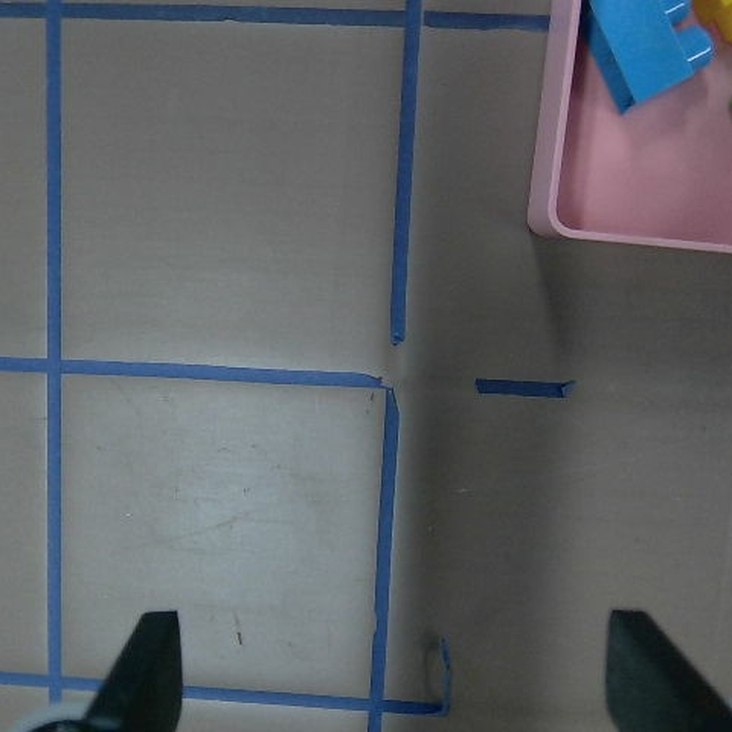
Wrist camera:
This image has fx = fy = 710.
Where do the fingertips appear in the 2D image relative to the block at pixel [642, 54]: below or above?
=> Below.
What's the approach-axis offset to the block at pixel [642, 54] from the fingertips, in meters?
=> Around 0.289 meters.
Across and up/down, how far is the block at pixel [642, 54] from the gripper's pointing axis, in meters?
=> 0.164 meters right / 0.215 meters up.
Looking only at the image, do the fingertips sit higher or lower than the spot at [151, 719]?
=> Higher.
